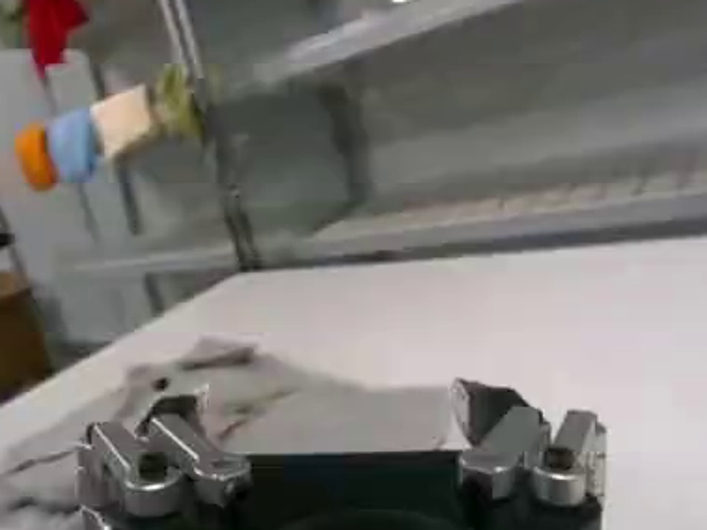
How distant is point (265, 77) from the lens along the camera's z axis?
123.4 centimetres

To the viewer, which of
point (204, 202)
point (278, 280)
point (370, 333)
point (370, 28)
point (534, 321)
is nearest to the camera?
point (534, 321)

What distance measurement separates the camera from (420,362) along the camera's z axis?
47.6 centimetres

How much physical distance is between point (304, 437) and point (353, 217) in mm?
1040

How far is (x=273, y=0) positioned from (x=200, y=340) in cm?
99.6

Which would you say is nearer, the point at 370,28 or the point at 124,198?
the point at 370,28

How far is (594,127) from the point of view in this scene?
127.9 centimetres

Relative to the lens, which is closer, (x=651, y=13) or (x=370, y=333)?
(x=370, y=333)

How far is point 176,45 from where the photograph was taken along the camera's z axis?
1157 millimetres

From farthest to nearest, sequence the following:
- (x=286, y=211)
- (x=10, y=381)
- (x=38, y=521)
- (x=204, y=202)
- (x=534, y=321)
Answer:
(x=10, y=381)
(x=204, y=202)
(x=286, y=211)
(x=534, y=321)
(x=38, y=521)

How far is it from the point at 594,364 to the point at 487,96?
3.494ft

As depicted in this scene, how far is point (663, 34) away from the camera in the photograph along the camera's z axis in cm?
116.4

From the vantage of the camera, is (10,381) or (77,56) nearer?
(77,56)

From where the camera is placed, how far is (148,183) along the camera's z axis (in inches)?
80.46

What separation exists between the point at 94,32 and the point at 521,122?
140.7 cm

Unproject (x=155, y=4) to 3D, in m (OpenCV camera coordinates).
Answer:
(-0.568, -0.743, 1.736)

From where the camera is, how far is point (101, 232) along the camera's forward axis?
2.211 meters

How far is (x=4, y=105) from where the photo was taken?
80.77 inches

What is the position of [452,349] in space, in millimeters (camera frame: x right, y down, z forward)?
(75, 65, 480)

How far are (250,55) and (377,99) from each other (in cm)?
34.6

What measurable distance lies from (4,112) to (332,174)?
1.288m

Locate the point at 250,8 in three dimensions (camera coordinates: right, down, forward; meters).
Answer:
(-0.227, -0.561, 1.344)

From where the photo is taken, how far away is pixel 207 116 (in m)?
1.171
